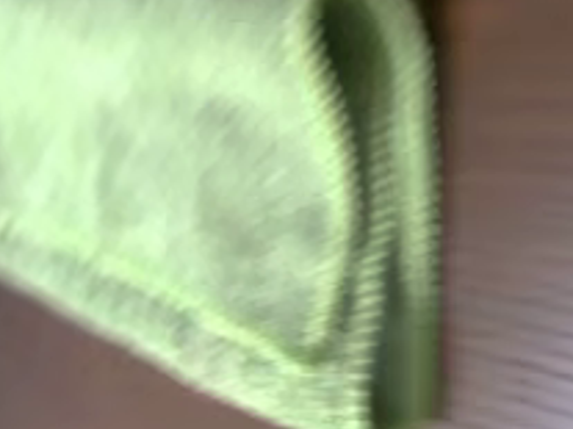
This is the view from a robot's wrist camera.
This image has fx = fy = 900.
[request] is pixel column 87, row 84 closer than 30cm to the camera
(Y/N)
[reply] Y
